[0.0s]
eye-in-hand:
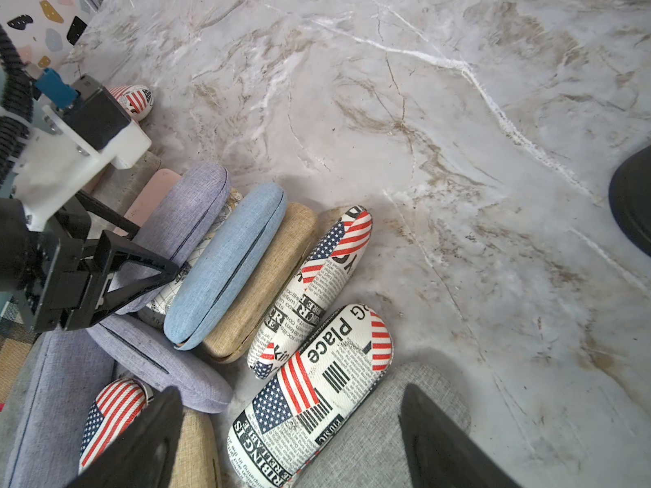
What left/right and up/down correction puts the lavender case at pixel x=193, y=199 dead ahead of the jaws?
Left 88 mm, then up 12 mm.

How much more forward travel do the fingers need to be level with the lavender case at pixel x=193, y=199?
~169 mm.

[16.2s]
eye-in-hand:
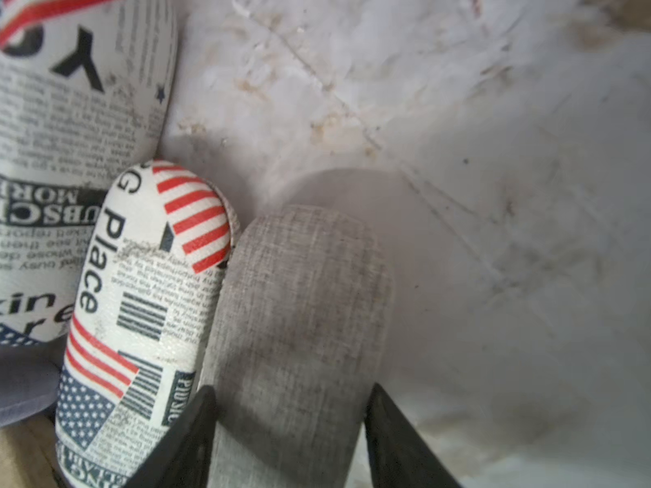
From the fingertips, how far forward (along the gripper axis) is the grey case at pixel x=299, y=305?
~8 mm.

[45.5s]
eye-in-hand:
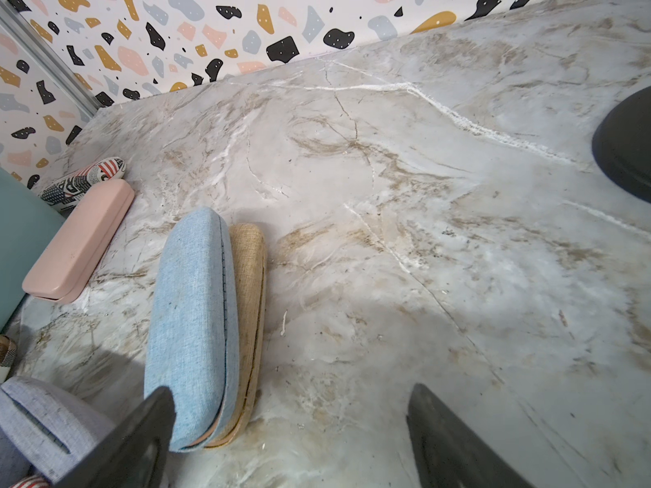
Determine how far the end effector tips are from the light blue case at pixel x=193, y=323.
~91 mm.

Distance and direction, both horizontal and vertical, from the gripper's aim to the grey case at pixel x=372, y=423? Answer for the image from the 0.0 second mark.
Right 57 mm, then down 109 mm.

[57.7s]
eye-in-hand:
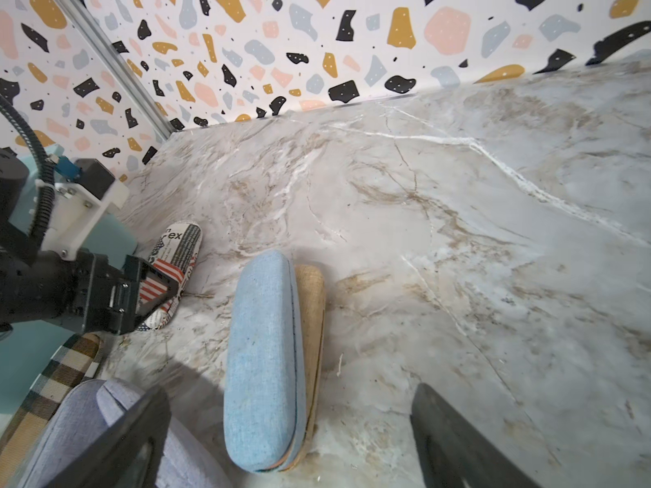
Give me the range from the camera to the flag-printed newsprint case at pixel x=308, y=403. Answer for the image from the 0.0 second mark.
~213 mm.

